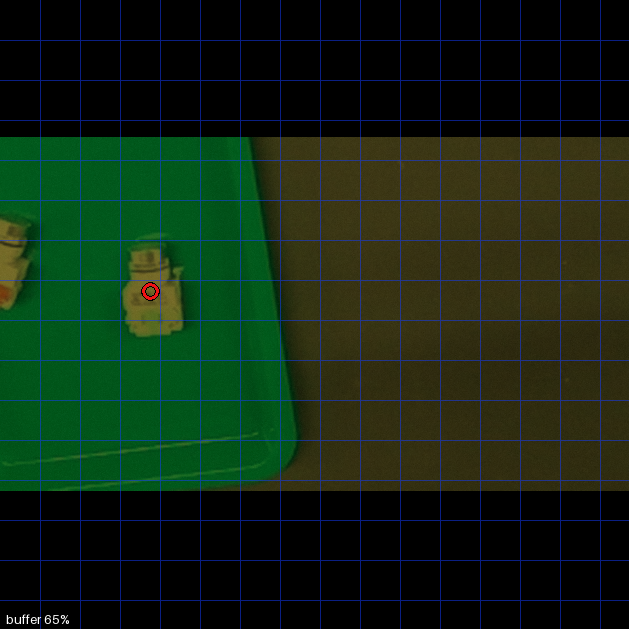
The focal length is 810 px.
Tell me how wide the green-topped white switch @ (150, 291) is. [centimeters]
Probably around 3.7 centimeters.
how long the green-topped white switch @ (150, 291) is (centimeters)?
Approximately 6.6 centimeters.
